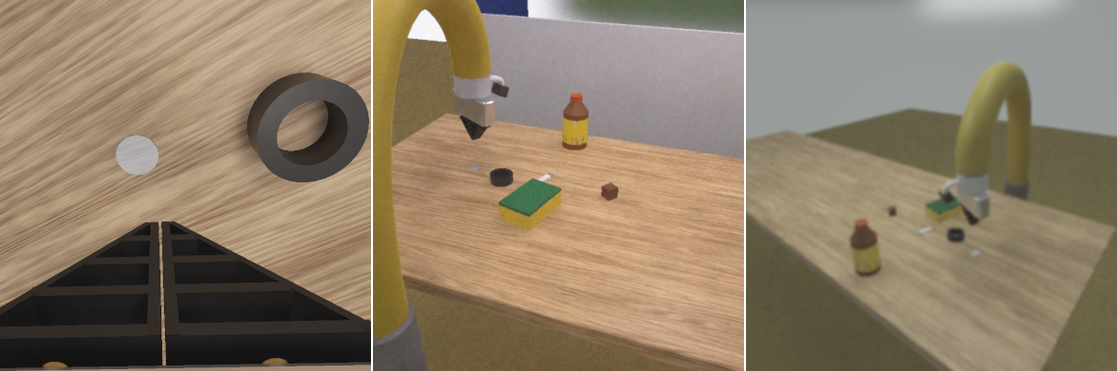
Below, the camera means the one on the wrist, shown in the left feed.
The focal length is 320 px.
the coin depth (from camera) ... 0.175 m.
fingertip line-up move for the roll of tape ... Right by 0.086 m / up by 0.011 m.
side offset from the gripper to the coin ... Left by 0.011 m.
forward gap from the gripper tips along the tool axis to the roll of tape ... 0.069 m.
